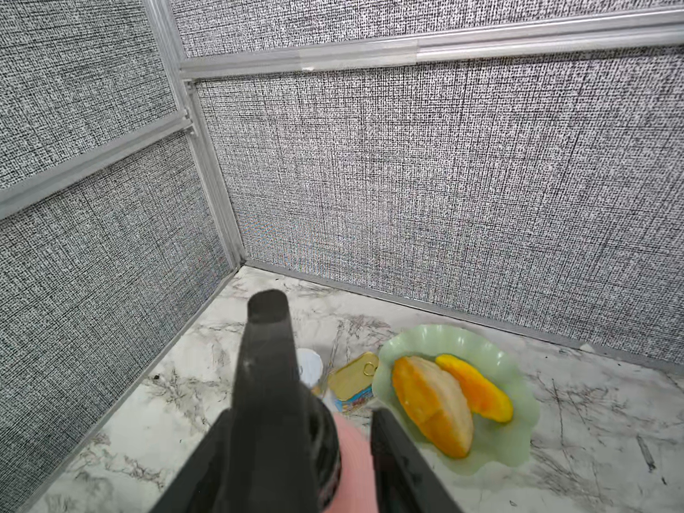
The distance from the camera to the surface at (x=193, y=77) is 60.1 centimeters.
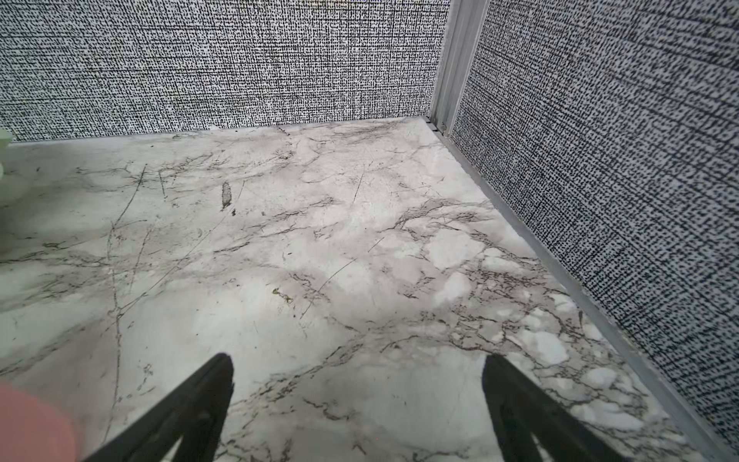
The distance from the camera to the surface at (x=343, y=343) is 18.2 centimeters.
